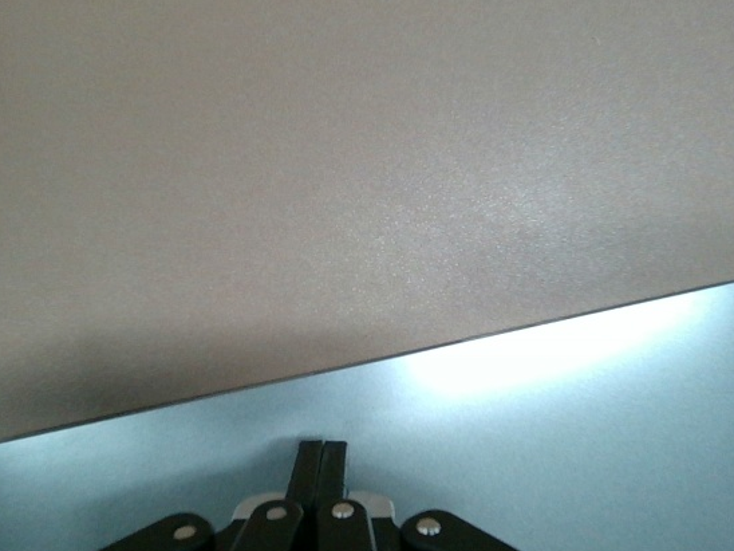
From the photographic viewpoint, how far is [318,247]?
0.639ft

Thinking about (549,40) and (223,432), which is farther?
(549,40)

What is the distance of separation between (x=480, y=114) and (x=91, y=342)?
17.0cm

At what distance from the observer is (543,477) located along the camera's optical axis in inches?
7.51

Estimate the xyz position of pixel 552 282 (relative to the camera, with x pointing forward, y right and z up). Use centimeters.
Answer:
(20.1, 7.1, -0.3)

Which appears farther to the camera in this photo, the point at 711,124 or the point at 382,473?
the point at 711,124

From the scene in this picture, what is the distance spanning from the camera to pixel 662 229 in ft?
0.673

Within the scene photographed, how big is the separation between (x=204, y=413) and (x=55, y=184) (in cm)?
10.1

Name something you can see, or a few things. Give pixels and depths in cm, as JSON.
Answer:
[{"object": "silver lid", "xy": [567, 444], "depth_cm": 19.2}]

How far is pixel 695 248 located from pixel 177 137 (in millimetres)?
205

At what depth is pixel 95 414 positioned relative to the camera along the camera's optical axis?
0.610ft

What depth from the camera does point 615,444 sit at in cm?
19.4

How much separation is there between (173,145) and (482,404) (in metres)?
0.150

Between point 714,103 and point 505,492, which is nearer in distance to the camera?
point 505,492

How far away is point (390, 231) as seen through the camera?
19.7cm

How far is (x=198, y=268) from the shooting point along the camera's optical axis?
7.53 inches

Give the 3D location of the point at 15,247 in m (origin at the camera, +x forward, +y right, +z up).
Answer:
(0.187, -0.129, 0.010)

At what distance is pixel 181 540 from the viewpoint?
0.345 ft
